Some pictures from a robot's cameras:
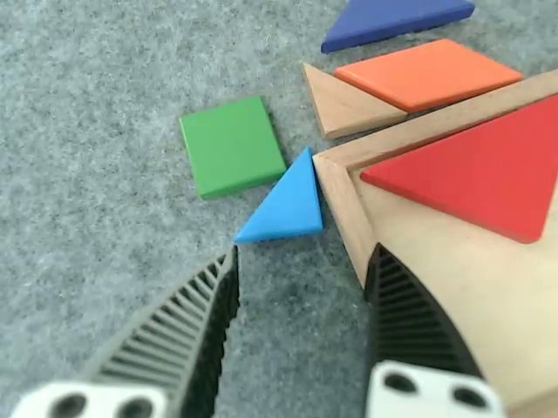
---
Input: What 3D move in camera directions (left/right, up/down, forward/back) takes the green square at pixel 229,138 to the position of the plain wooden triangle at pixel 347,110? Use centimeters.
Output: right 4.3, up 1.1, forward 0.6
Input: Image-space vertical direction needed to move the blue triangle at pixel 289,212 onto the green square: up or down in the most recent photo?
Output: up
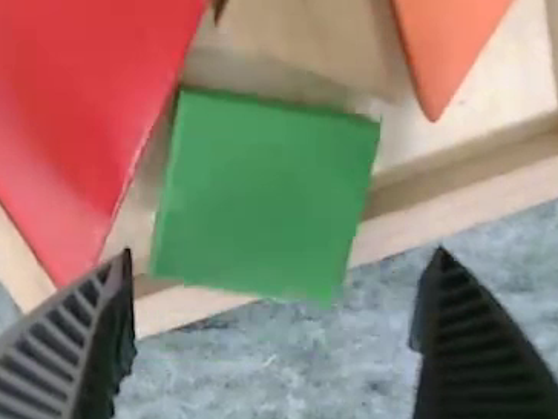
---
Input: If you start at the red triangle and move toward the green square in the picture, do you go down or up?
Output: down
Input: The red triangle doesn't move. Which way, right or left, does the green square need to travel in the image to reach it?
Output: left
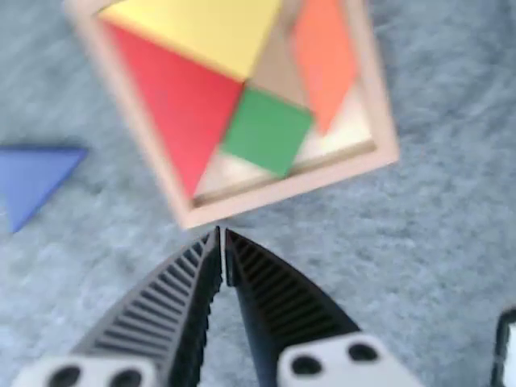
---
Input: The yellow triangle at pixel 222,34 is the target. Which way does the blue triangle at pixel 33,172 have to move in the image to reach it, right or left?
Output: right
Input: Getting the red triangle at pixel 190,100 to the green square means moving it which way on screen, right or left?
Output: right
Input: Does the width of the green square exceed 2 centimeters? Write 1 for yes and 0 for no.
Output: 1
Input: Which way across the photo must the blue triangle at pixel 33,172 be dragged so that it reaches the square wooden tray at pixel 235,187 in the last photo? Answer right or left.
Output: right
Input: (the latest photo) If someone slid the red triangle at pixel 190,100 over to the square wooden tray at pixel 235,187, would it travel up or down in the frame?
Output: down
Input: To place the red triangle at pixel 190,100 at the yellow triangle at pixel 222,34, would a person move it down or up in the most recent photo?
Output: up
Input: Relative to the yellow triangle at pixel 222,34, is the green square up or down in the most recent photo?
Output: down
